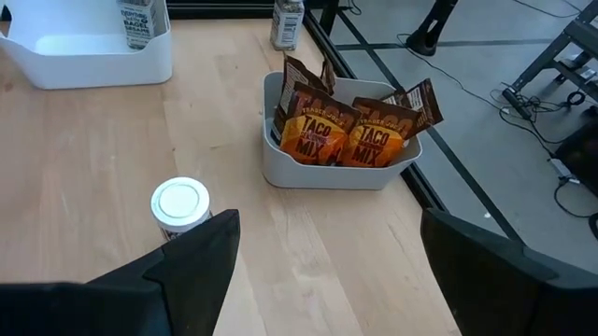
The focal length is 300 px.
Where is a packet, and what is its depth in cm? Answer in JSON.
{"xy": [322, 119], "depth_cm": 34.6}
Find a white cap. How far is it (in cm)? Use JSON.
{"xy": [181, 196], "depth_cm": 24.2}
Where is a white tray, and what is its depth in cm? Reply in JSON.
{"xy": [50, 32], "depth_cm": 45.0}
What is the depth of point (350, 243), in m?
0.367
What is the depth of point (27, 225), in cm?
30.4
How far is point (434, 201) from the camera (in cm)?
41.1
